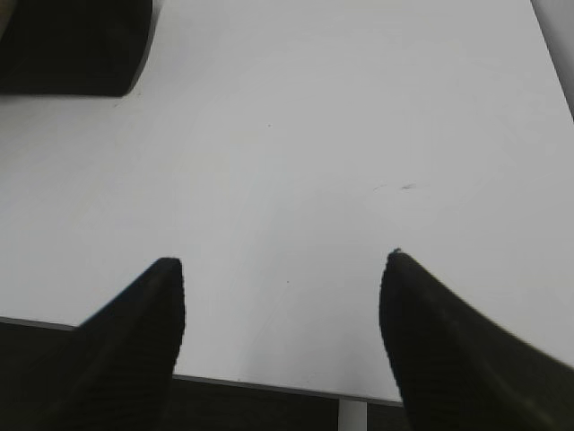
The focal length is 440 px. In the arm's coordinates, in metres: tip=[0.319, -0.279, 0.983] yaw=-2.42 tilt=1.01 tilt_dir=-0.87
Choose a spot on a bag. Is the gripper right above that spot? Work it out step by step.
Bag: at (76, 45)
Where the gripper would land: (270, 408)
Error right in the image ≈ -0.176 m
Error up in the image ≈ 0.291 m
Image right, in the arm's axes = (cos(yaw), sin(yaw)) = (cos(-2.42), sin(-2.42)) = (-0.751, -0.661)
Image up, in the arm's axes = (-sin(yaw), cos(yaw)) = (0.661, -0.751)
Move = error right × image right + error up × image up = -0.176 × (-0.751, -0.661) + 0.291 × (0.661, -0.751) = (0.325, -0.102) m
Target = tip + move = (0.319, -0.279) + (0.325, -0.102) = (0.644, -0.381) m
Distance to move = √(0.325² + (-0.102)²) = 0.341 m
Lined up (within 0.02 m)? 0.341 ≥ 0.02, so no
